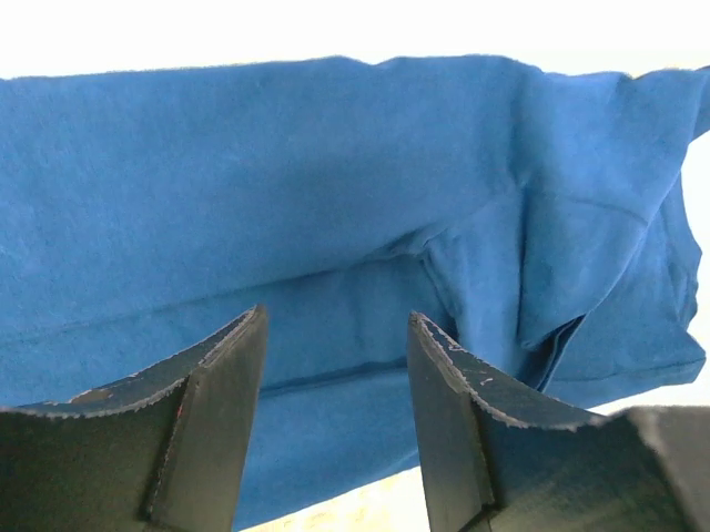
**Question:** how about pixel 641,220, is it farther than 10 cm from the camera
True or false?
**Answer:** True

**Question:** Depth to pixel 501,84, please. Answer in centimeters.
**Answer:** Approximately 22.7 cm

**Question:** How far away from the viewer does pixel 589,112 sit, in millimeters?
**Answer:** Approximately 246 mm

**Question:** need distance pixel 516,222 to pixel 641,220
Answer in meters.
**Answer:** Approximately 0.067 m

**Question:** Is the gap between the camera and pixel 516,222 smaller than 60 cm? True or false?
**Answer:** True

